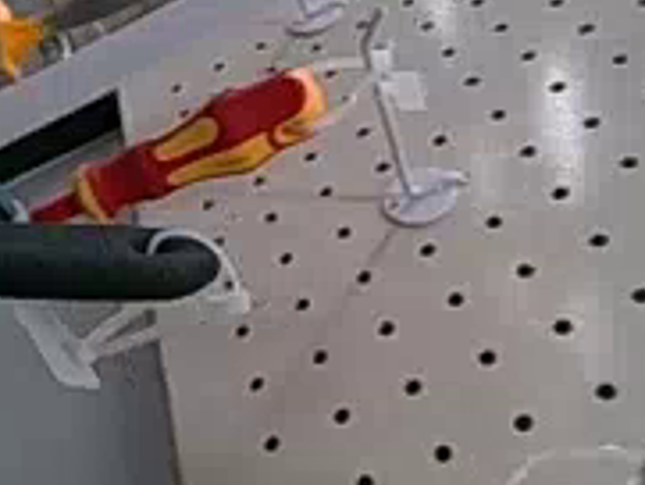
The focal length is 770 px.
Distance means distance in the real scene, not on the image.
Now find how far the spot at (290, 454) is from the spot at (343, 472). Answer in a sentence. The direct distance between the spot at (343, 472) and the spot at (290, 454) works out to 0.022 m.
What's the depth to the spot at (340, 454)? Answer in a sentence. By my estimate, the spot at (340, 454) is 0.287 m from the camera.
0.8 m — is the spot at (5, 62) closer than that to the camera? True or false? True
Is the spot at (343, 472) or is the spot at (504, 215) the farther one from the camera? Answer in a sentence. Of the spot at (343, 472) and the spot at (504, 215), the one sitting further away is the spot at (504, 215).
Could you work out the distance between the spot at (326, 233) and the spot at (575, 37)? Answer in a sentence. The vector from the spot at (326, 233) to the spot at (575, 37) has a length of 0.154 m.
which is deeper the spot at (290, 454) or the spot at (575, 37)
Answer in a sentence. Seen from the camera, of the spot at (290, 454) and the spot at (575, 37) the further one is the spot at (575, 37).
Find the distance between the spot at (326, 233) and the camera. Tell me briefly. The depth of the spot at (326, 233) is 0.358 m.
